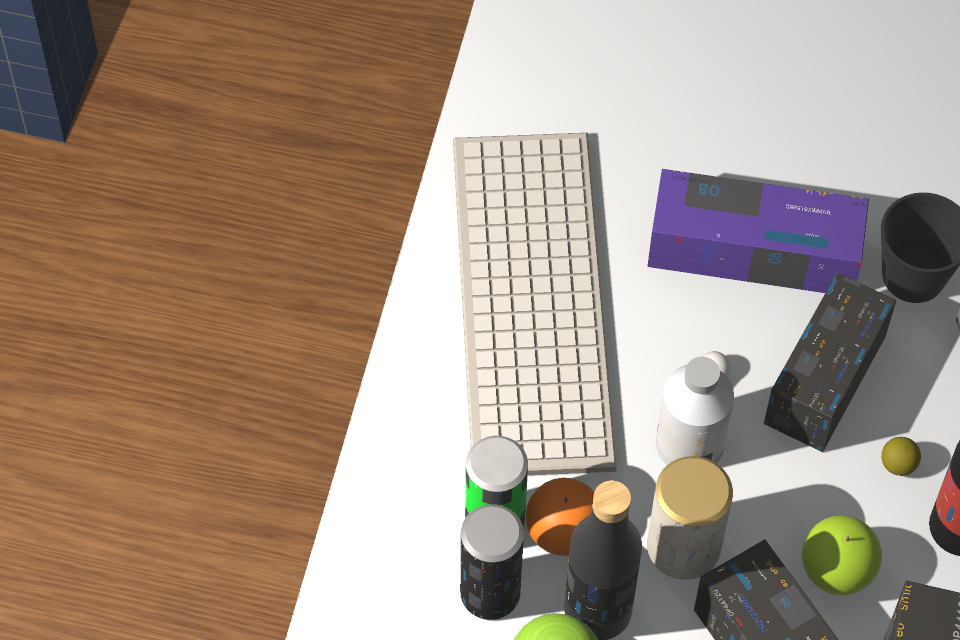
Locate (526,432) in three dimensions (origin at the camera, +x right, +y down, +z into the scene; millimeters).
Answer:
(42, 102, 2409)

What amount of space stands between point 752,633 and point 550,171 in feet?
1.728

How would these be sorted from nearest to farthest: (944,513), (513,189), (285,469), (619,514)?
(619,514) < (944,513) < (513,189) < (285,469)

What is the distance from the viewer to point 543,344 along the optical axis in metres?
2.453

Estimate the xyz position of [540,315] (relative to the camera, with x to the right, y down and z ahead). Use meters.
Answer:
(0.056, -0.004, 2.467)

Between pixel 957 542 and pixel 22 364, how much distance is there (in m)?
1.298

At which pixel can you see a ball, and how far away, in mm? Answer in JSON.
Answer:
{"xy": [901, 456], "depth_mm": 2382}

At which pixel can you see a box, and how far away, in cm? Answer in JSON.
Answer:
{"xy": [756, 231], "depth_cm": 245.6}

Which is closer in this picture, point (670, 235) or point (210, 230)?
point (670, 235)

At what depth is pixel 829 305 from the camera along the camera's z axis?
241.4 centimetres

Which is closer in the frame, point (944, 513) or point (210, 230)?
point (944, 513)

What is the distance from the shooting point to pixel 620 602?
2.265 metres

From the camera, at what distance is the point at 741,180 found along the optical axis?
2.482m

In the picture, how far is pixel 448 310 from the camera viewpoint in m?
2.488

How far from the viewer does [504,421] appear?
241.4cm

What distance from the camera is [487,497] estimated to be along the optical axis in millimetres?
2268

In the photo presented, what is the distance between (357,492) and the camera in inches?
94.37

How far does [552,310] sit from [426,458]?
0.187 m

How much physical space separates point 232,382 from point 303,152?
33.5cm
